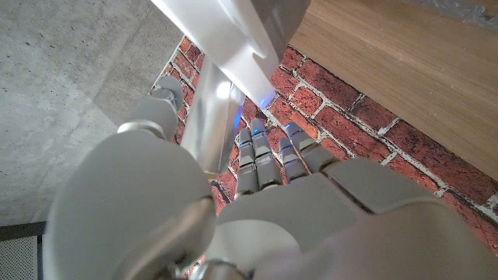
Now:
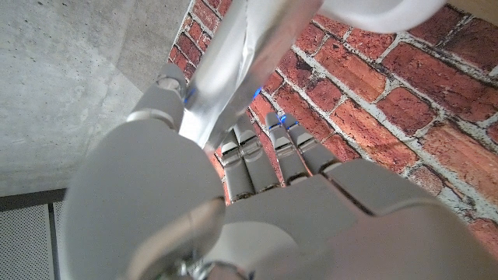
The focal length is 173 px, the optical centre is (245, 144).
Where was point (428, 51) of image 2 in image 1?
[342, 114]
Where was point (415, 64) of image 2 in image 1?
[335, 122]
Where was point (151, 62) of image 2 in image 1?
[129, 99]
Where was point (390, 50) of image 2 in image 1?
[319, 111]
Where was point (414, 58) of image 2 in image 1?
[334, 118]
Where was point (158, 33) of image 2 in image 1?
[139, 75]
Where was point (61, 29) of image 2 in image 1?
[42, 66]
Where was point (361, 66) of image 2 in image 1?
[301, 120]
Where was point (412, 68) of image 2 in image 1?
[333, 124]
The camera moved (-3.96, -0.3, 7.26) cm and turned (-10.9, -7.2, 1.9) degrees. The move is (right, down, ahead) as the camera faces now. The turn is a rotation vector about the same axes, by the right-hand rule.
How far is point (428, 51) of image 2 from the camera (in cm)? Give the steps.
In image 1: (342, 114)
Lens distortion: small, but non-square pixels can throw off triangulation
Depth by eye ≈ 33.2 cm
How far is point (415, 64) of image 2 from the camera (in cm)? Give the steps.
In image 1: (335, 122)
Lens distortion: small, but non-square pixels can throw off triangulation
Depth by eye ≈ 34.2 cm
